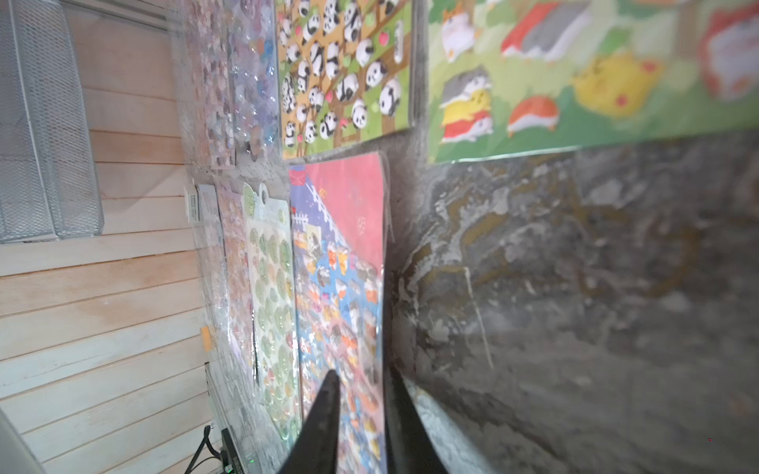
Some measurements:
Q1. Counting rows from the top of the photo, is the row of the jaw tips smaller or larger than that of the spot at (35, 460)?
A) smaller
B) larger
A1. A)

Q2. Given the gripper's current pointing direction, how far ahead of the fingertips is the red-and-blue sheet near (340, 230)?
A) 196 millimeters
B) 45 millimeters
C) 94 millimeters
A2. B)

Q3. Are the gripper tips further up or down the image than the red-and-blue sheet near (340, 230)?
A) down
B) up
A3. A)

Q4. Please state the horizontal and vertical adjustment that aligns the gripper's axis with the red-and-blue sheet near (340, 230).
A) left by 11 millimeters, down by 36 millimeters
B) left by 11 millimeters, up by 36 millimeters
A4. B)

